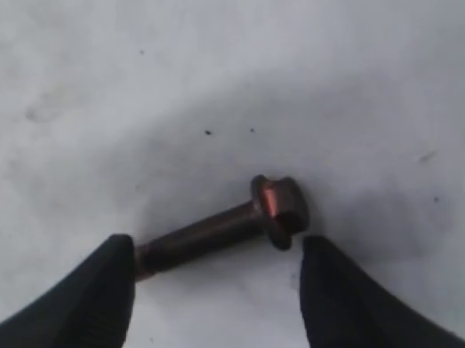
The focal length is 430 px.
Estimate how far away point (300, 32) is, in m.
0.11
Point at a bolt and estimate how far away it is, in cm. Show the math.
Pixel: (276, 213)
Endpoints: (163, 235), (307, 205)
Size in the image = sqrt((307 - 163)^2 + (235 - 205)^2) = 147 px
True size ≈ 4.3 cm
Depth = focal length * true size / size in the image = 430 * 4.3 / 147 = 12.6 cm
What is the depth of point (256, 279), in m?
0.13
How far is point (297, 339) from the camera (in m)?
0.14
